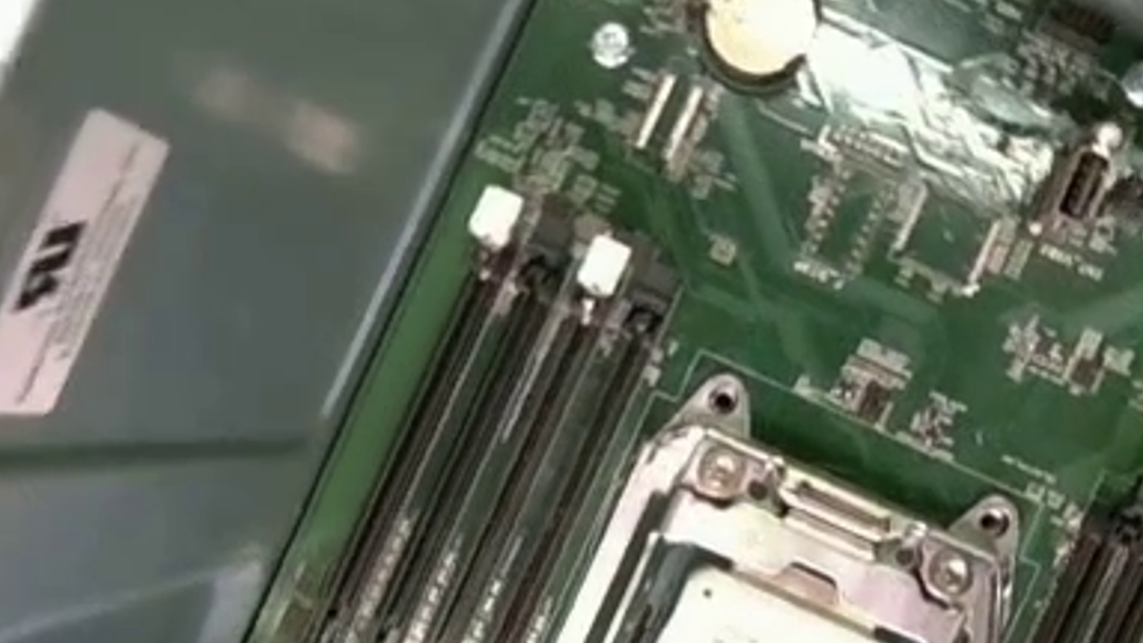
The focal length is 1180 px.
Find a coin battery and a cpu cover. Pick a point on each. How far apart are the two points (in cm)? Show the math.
Coin battery: at (763, 25), depth ~ 21.5 cm
Cpu cover: at (852, 513), depth ~ 21.6 cm
Offset in the image plane ~ 9.1 cm
Depth offset = 21.6 - 21.5 = 0.1 cm
Straight-line distance = sqrt(offset in the image plane**2 + depth offset**2) = sqrt(9.1**2 + 0.1**2) = 9.1 cm
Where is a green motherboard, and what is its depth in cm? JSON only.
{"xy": [927, 269], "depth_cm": 22.2}
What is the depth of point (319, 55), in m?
0.145
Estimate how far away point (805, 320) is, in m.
0.221
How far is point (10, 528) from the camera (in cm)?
12.2
